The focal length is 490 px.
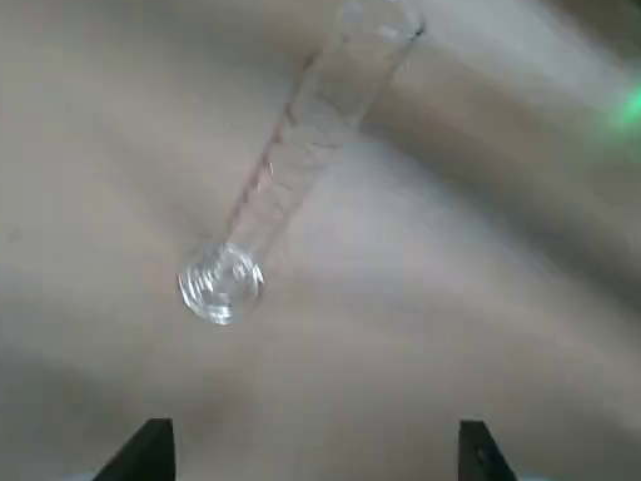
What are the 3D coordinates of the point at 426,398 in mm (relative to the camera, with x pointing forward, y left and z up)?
(394, -88, -132)

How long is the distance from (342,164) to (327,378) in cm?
20.7

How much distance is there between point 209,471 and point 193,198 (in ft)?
0.666

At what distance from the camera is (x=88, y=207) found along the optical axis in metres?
0.356

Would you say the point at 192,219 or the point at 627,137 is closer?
the point at 192,219

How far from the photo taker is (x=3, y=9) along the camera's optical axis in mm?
399

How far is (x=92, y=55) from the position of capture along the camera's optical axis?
0.413m

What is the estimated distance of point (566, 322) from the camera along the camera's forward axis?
50.1 cm

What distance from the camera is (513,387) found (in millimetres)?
436

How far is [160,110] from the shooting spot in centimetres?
41.7

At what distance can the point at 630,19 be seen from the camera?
940mm

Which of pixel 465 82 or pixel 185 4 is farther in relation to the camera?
pixel 465 82

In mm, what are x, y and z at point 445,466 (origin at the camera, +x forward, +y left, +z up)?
(374, -100, -182)

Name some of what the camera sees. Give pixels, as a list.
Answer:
- graduated cylinder (307, 152)

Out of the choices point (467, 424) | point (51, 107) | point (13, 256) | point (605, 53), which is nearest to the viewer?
point (467, 424)

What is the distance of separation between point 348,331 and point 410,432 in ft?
0.309

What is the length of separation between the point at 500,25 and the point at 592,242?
350 millimetres

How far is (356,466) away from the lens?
34.7 centimetres
